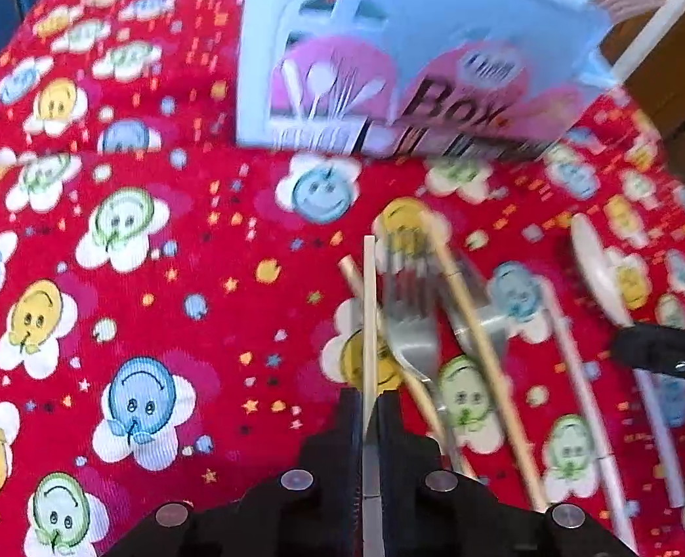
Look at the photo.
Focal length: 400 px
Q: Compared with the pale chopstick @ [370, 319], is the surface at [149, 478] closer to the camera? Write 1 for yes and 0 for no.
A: 1
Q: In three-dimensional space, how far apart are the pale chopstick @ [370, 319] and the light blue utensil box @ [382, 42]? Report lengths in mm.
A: 104 mm
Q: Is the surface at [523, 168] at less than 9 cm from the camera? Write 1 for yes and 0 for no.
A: 0
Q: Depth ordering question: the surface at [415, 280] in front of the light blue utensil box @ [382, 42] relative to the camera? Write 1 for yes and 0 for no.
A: 0
